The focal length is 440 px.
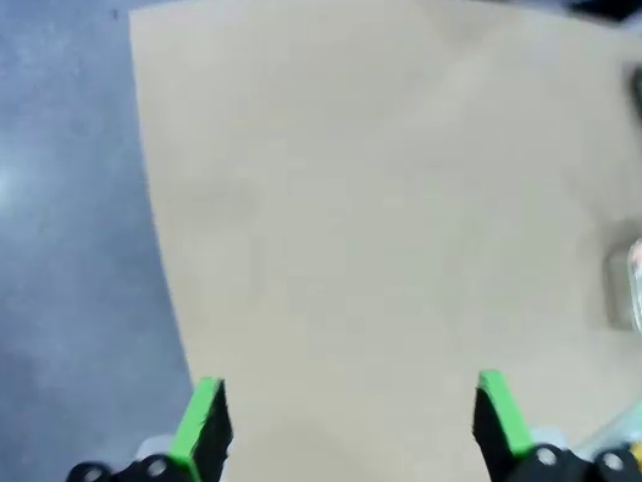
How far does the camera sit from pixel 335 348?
1.286 ft

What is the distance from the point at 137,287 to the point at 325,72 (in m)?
0.905

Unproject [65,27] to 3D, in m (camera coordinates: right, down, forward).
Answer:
(-0.827, -0.693, 1.148)

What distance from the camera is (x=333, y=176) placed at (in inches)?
16.27

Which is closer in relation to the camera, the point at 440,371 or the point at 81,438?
the point at 440,371

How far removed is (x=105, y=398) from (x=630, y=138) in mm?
1305

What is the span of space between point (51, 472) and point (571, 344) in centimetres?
126.8

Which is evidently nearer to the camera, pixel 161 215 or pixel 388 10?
pixel 161 215

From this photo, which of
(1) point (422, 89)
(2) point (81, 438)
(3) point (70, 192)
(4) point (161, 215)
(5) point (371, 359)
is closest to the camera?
(4) point (161, 215)

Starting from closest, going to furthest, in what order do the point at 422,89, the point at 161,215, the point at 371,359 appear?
the point at 161,215 → the point at 371,359 → the point at 422,89

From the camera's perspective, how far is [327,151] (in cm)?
41.4

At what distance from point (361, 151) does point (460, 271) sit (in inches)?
6.23

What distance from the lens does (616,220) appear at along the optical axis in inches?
20.94

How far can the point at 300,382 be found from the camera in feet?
1.242

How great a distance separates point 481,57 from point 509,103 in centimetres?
6.5

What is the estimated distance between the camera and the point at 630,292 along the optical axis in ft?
1.526

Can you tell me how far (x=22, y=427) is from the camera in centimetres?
95.1

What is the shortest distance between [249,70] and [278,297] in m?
0.216

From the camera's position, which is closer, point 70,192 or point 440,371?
point 440,371

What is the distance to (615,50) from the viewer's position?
588 mm

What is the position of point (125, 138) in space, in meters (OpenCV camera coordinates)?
(-0.560, -0.296, 1.165)

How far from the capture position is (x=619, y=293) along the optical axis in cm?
48.9

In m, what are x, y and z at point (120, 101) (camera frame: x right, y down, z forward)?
(-0.591, -0.412, 1.173)
